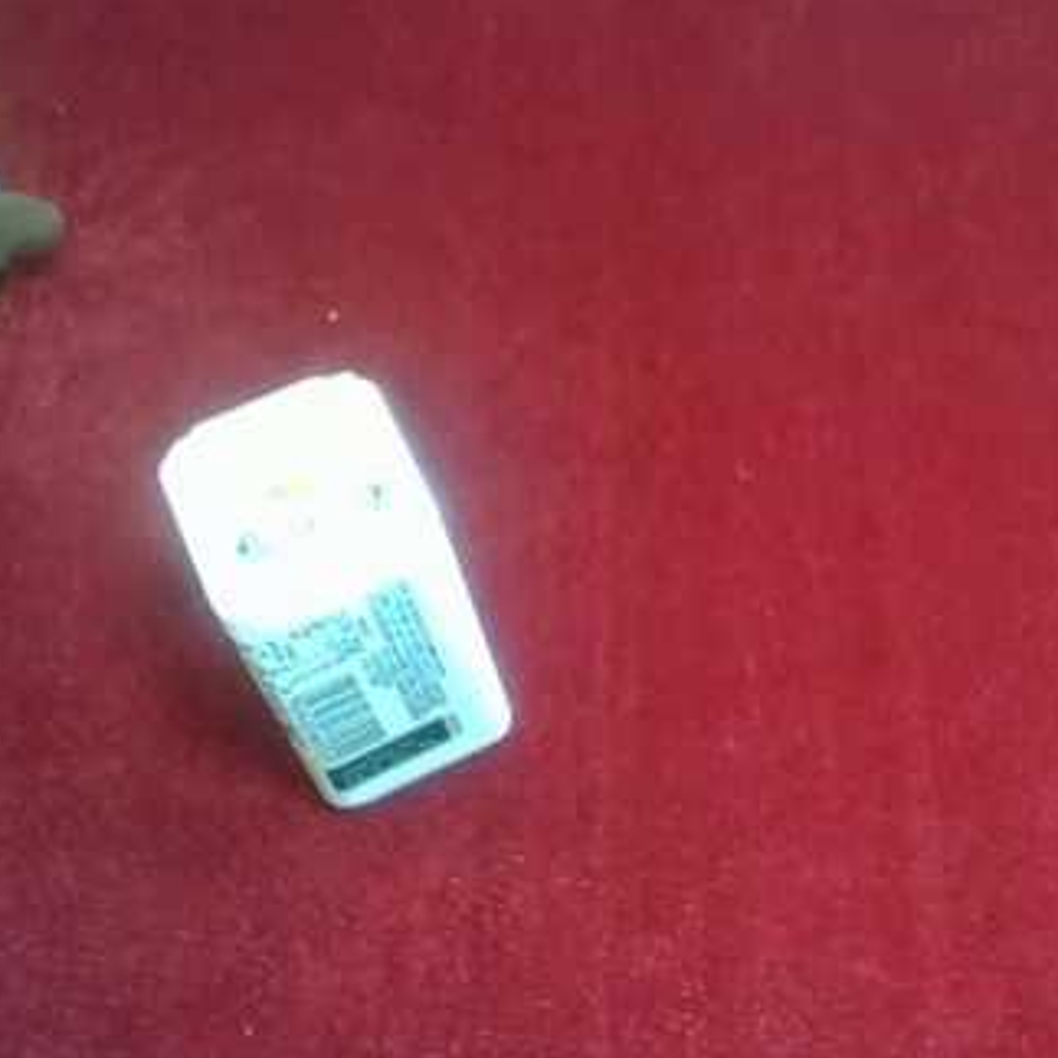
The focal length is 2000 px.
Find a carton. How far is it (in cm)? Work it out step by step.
Position in the image: (339, 587)
Edges: (229, 636), (449, 542)
Size in pixels = sqrt((449 - 229)^2 + (636 - 542)^2) = 239 px
Real size ≈ 4.1 cm
Distance from the camera = focal length * real size / size in pixels = 2000 * 4.1 / 239 = 34.3 cm
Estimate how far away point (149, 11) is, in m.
0.540
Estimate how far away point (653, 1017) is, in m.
0.378
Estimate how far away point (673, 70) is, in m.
0.514
